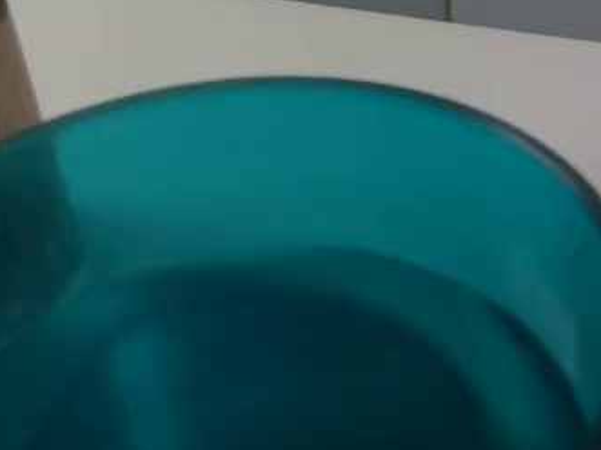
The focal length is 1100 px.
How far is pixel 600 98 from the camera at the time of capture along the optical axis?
277 millimetres

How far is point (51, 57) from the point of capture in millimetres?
321

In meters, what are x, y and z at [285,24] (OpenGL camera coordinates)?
(-0.004, 0.057, -0.319)

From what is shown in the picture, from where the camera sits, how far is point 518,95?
28.1cm

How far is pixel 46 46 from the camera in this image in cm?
32.6

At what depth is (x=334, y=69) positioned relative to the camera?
29.9 cm

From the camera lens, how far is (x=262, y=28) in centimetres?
31.9

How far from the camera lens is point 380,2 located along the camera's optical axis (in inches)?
19.39

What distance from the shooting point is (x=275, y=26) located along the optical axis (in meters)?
0.319

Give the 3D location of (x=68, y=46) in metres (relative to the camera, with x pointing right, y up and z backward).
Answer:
(-0.067, 0.051, -0.324)

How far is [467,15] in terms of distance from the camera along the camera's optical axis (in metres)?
0.476
